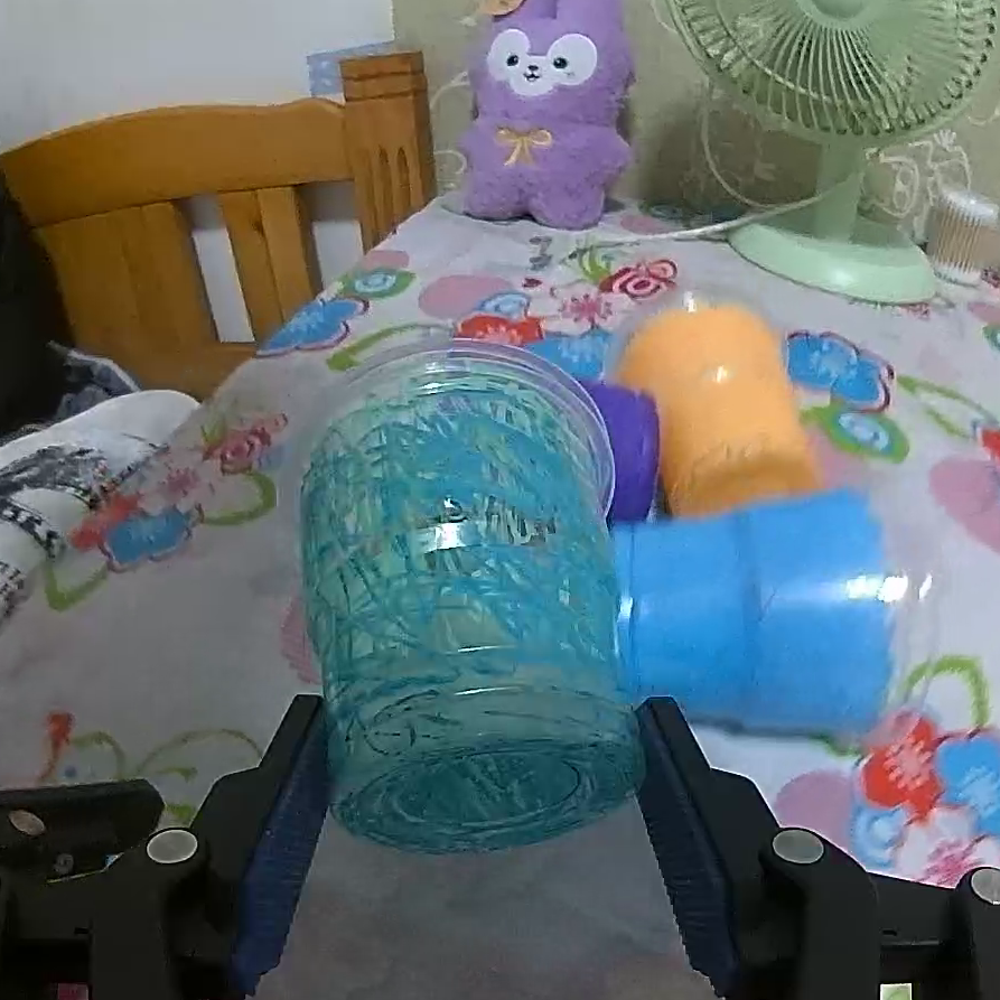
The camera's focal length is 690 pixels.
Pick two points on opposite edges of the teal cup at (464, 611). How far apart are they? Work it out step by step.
Physical size ≈ 9.3 cm
Opposite edges: (438, 345), (489, 850)
Size in pixels = sqrt((489 - 438)^2 + (850 - 345)^2) = 508 px
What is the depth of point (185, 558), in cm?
25.1
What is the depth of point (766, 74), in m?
0.32
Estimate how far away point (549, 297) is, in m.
0.41
